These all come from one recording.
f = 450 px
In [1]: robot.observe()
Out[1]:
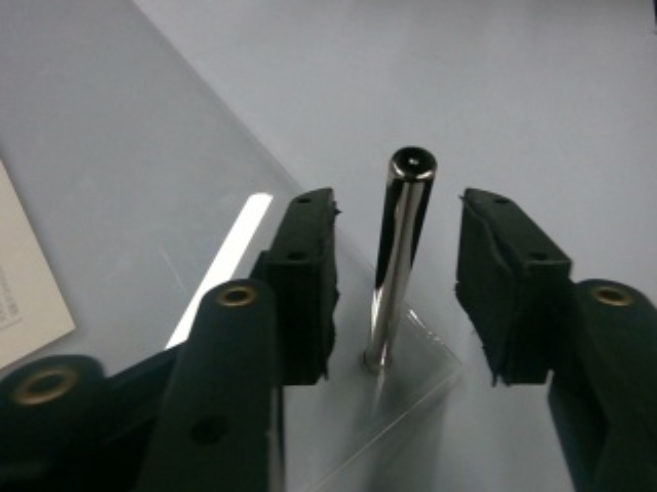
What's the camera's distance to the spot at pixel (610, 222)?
5.4 inches.
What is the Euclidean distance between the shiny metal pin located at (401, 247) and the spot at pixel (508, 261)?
0.8 inches.
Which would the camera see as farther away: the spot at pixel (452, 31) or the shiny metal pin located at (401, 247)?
The spot at pixel (452, 31).
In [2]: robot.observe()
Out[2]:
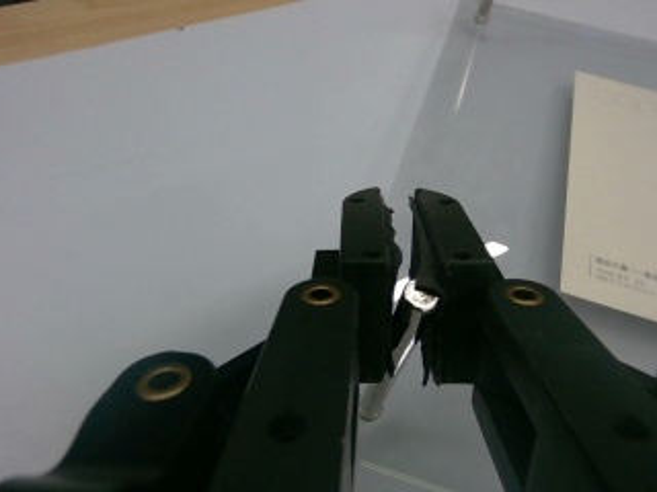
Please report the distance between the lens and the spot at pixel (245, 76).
9.1 inches.
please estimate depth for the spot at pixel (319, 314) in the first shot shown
3.2 inches.
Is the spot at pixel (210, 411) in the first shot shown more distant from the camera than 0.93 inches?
Yep.
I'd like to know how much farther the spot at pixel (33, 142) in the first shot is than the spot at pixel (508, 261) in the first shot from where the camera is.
3.1 inches.
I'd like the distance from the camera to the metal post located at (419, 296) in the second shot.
3.5 inches.
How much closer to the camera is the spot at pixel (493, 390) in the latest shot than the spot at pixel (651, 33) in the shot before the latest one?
4.7 inches.
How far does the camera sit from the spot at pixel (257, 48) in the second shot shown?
9.7 inches.
